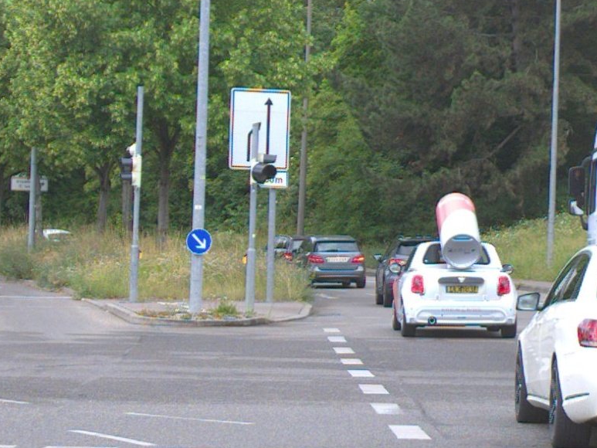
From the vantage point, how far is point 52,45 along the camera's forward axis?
69878mm

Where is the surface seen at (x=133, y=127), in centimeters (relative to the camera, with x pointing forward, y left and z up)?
(6153, 384, 221)

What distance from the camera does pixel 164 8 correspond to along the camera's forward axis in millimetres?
63040

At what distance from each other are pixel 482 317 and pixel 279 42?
25039 mm

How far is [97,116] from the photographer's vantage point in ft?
203

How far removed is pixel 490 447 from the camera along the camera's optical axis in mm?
18642

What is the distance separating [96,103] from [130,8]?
2.54 meters

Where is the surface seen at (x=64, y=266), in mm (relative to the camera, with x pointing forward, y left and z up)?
(62176, 5499, -993)

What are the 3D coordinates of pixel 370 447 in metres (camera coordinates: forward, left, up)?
(18.55, -0.51, -1.56)

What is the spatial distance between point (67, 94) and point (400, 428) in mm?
42010

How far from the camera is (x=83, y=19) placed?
61244 mm

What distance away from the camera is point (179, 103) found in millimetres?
61223

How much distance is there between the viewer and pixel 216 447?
18.4 metres

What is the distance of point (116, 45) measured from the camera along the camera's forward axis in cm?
6200

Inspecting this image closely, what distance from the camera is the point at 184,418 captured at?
70.3 feet
